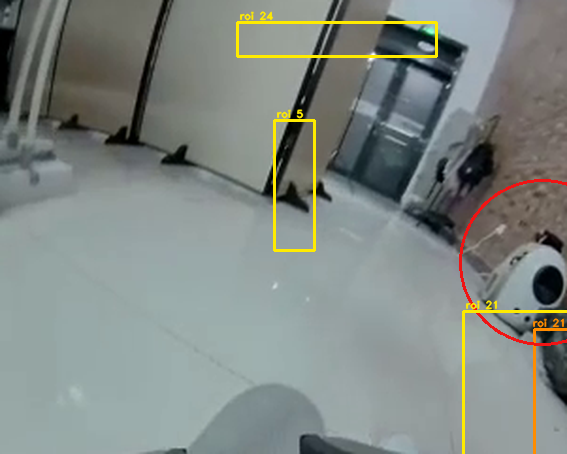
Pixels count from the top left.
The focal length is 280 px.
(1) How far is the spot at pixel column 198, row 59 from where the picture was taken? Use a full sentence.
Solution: Seen from the camera, the spot at pixel column 198, row 59 lies at a depth of 1.3 m.
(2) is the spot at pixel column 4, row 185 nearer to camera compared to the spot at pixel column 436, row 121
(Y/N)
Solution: Y
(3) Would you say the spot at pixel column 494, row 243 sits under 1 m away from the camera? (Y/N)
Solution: N
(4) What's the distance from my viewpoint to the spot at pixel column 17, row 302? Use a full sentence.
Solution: As far as I can tell, the spot at pixel column 17, row 302 is 0.3 m from the camera.
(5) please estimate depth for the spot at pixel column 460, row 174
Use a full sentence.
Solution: From the viewpoint of this photo, the spot at pixel column 460, row 174 is 3.0 m away.
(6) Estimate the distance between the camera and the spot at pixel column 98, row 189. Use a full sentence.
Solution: From the viewpoint of this photo, the spot at pixel column 98, row 189 is 0.7 m away.
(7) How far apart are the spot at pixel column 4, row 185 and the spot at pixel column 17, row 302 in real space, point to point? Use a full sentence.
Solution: From the spot at pixel column 4, row 185 to the spot at pixel column 17, row 302 it is 0.4 m.
